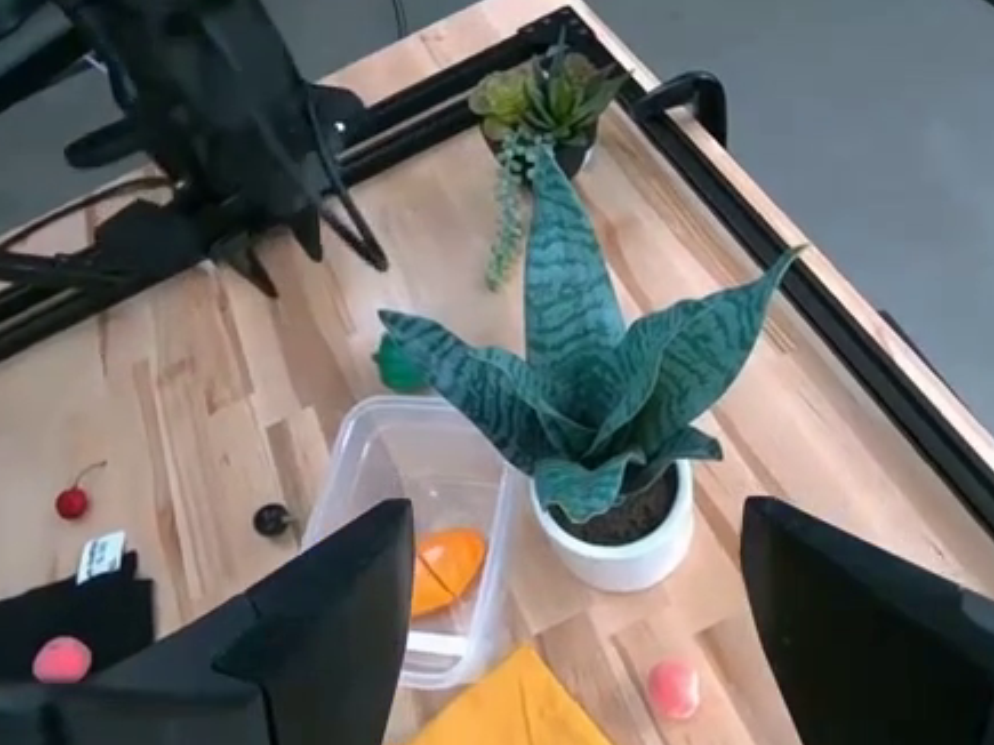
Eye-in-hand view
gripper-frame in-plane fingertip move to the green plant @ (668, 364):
Right: 5.7 centimetres, down: 4.7 centimetres.
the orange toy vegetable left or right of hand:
Left.
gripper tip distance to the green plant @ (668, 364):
23.7 centimetres.
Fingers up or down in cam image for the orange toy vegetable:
Down.
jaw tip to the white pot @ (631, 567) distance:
33.8 centimetres.
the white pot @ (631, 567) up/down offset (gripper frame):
Down: 18.8 centimetres.
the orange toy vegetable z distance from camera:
48.8 centimetres.
